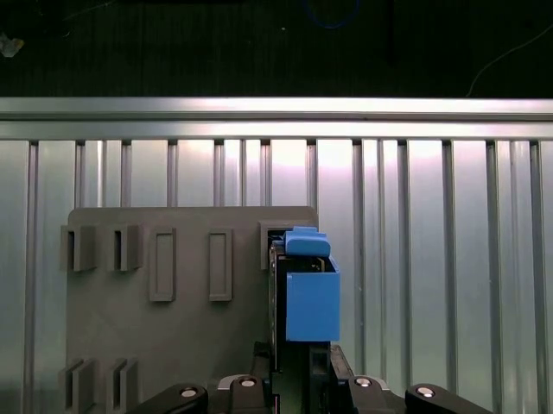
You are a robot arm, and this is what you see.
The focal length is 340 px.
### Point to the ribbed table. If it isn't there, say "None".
[432, 260]

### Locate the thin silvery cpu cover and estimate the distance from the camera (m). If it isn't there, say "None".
None

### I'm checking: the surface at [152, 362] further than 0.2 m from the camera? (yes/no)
yes

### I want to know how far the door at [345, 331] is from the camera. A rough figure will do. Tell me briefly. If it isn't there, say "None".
None

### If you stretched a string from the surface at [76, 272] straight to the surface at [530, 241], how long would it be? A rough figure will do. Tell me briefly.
The distance of the surface at [76, 272] from the surface at [530, 241] is about 0.39 m.

